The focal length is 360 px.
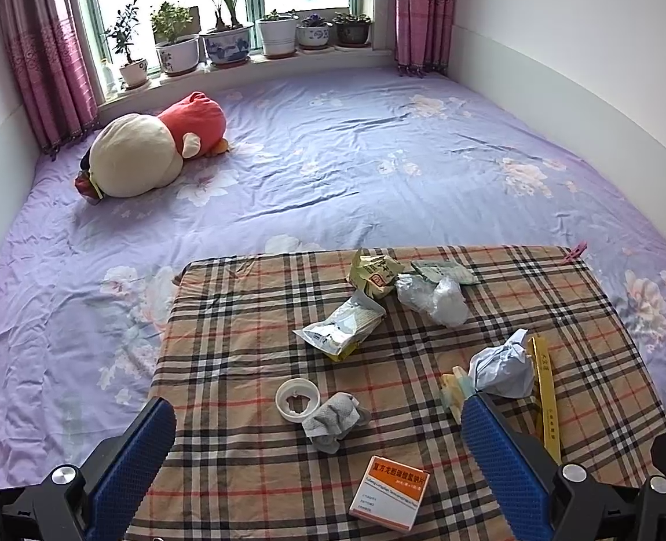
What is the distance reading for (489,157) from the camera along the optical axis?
115.2 cm

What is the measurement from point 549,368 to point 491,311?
3.85 inches

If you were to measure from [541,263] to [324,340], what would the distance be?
0.33 m

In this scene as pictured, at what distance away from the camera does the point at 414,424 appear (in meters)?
0.28

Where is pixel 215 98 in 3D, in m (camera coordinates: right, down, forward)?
(-0.540, -0.818, 1.468)

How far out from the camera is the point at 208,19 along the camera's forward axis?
1.33 meters

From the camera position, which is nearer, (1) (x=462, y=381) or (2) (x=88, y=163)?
(1) (x=462, y=381)

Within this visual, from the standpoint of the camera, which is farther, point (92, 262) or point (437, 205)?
point (437, 205)

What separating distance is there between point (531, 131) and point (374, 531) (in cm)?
157.3

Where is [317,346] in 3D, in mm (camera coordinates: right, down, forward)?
(-15, 71, 331)

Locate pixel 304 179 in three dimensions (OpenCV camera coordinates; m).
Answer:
(-0.081, -0.268, 1.020)

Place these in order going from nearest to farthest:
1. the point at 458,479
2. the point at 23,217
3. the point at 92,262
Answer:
the point at 458,479
the point at 92,262
the point at 23,217

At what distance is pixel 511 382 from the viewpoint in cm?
28.3

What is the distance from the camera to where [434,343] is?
348 mm

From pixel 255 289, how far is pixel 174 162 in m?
0.81

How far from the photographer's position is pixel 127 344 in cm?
61.8

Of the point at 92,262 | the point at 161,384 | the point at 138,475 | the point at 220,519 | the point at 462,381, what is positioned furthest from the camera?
the point at 92,262

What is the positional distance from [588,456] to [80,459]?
0.72 m

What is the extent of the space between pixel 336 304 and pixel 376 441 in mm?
162

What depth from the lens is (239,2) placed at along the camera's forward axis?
1.34 metres

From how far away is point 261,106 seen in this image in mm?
1402

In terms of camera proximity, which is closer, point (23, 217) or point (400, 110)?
point (23, 217)

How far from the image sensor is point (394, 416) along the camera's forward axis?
11.50 inches
